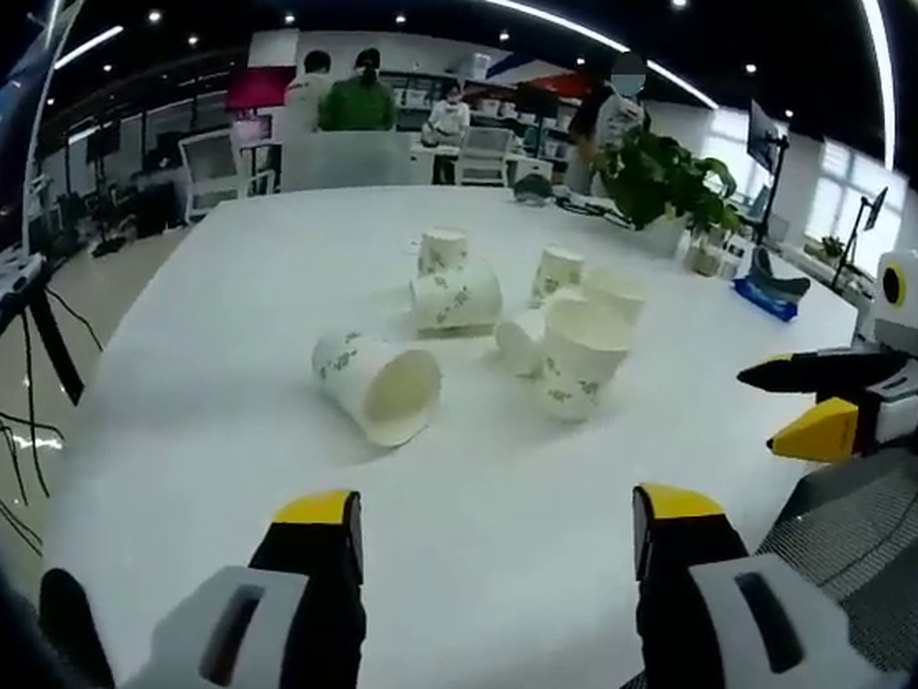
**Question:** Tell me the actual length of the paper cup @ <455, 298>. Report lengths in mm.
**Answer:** 89

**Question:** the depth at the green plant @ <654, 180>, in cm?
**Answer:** 66.8

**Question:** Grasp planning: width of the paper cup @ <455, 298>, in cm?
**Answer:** 5.7

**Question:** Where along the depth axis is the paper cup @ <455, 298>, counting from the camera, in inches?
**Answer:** 13.6

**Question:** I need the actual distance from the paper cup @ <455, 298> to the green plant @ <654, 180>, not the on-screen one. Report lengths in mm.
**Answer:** 590

